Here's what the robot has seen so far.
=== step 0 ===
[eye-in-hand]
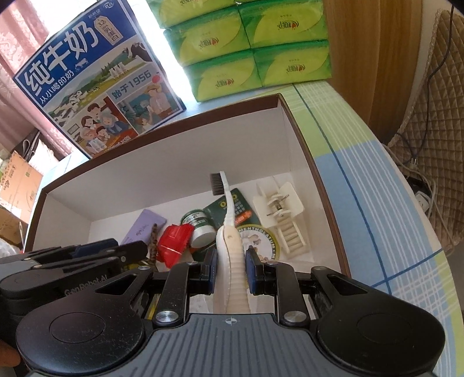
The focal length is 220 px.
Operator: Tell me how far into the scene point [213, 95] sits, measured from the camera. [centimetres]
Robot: about 38.8 cm
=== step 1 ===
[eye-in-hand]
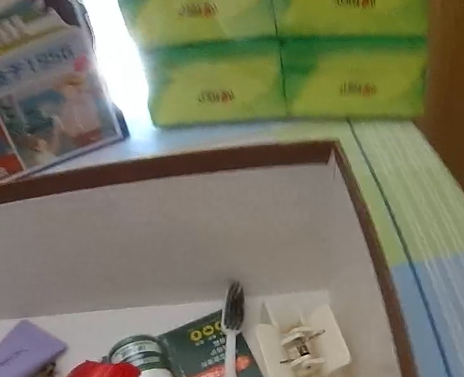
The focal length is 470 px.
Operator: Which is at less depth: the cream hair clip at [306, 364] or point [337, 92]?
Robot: the cream hair clip at [306, 364]
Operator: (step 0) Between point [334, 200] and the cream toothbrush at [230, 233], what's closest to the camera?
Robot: the cream toothbrush at [230, 233]
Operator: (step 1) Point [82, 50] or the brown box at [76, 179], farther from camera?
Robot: point [82, 50]
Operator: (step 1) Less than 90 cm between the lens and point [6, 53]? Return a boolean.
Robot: true
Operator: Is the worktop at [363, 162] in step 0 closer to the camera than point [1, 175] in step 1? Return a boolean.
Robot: true
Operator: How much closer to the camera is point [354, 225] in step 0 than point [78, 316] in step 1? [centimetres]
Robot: 9.0 cm
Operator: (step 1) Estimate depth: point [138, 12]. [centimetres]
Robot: about 39.0 cm
